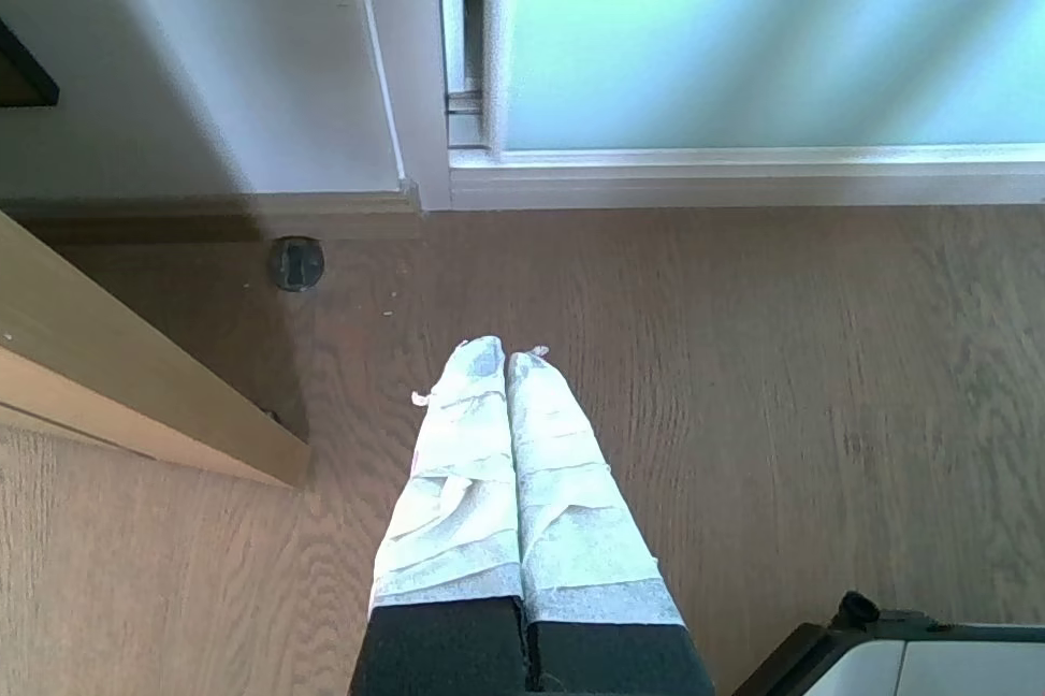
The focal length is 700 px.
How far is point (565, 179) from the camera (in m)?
0.724
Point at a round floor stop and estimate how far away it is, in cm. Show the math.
Pixel: (294, 264)
Edge pixels: (296, 236), (296, 292)
Size in the image = 292 - 236 = 56 px
Physical size ≈ 6.2 cm
Distance from the camera = focal length · physical size / size in the image = 700 · 6.2 / 56 = 77.5 cm
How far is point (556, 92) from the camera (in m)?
0.608
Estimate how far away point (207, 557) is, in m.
0.690
